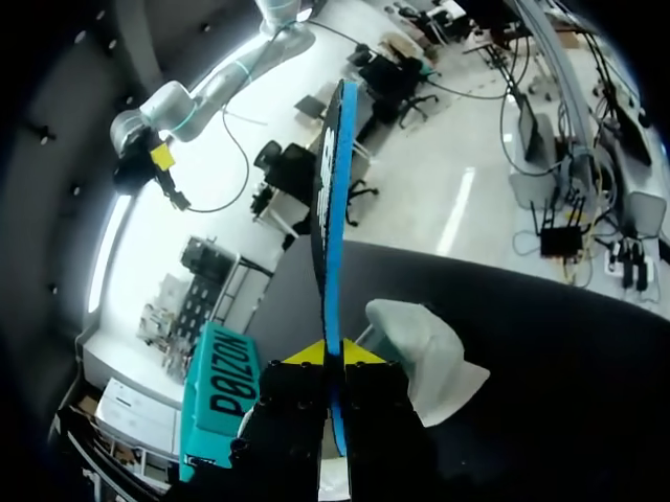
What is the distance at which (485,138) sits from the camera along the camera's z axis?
1.189 meters

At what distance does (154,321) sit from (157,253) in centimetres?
101.7

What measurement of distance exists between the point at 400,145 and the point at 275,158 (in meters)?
1.403

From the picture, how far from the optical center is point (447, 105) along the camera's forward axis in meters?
1.782

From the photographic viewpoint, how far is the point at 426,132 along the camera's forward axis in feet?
6.182

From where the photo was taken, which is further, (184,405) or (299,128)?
(299,128)

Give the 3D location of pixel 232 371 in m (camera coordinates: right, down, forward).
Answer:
(-0.233, 0.261, 0.414)

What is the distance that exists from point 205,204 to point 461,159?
281.2cm

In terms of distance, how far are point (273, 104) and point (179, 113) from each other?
115.54 inches

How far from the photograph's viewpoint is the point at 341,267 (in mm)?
426

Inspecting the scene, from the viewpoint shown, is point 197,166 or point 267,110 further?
point 267,110

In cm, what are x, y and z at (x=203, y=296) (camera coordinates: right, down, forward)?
(-157.5, 47.3, 227.2)

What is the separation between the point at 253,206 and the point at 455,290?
2556 millimetres

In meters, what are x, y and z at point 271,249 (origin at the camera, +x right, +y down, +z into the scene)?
(-0.870, -0.101, 2.916)

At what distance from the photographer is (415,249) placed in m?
1.347

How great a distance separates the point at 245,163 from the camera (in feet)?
8.365

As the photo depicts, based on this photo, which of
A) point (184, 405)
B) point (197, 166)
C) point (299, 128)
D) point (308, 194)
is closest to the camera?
point (184, 405)

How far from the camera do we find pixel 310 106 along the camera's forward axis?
8.252 ft

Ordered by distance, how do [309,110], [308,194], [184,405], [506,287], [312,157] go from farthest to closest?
[309,110] → [308,194] → [312,157] → [184,405] → [506,287]

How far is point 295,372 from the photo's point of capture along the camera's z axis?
0.266 feet

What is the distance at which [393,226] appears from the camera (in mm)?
1645

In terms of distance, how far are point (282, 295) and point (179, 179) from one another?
2.713 m

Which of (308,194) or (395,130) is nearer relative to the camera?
(308,194)
